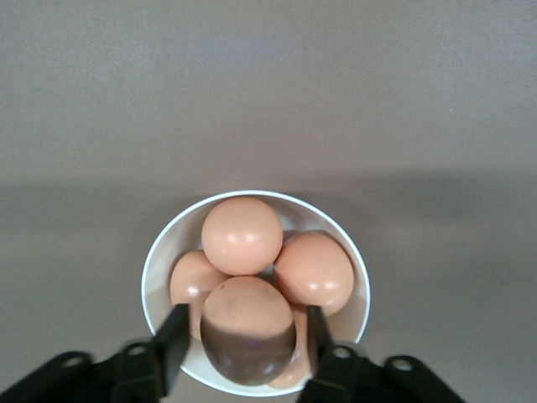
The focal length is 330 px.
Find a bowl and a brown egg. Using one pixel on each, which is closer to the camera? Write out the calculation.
Bowl: at (299, 216), depth ≈ 18.0 cm
Brown egg: at (248, 333), depth ≈ 13.6 cm
Compare the depths: 13.6 < 18.0
Closer to the camera: brown egg
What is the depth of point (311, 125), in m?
0.191
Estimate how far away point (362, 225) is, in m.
0.204
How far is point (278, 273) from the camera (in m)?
0.170
